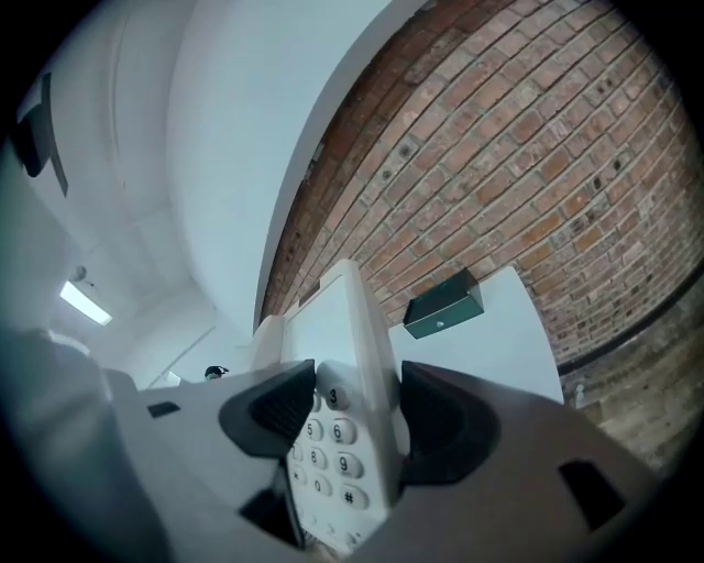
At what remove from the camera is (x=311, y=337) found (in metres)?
0.116

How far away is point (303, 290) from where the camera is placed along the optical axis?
88.4 cm

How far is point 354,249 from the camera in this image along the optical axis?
592 mm

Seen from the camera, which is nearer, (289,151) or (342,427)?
(342,427)

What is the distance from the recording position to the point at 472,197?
0.345 metres

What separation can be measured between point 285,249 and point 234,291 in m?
0.406

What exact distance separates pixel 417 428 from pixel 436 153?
1.616 ft

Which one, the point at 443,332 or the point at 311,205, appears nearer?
the point at 443,332

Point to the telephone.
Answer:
(329, 441)

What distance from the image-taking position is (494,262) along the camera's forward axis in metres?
0.396

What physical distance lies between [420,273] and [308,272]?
1.669 feet

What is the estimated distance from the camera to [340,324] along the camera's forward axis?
10.2 cm

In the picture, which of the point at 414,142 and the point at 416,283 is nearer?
the point at 414,142

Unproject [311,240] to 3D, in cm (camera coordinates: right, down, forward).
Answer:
(-18.7, -15.8, 65.7)

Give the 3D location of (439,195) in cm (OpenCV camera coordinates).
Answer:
(21.2, -21.8, 38.1)

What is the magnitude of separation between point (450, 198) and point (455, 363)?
422 mm

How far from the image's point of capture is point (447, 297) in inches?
17.15

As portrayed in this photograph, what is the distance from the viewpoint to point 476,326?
366mm
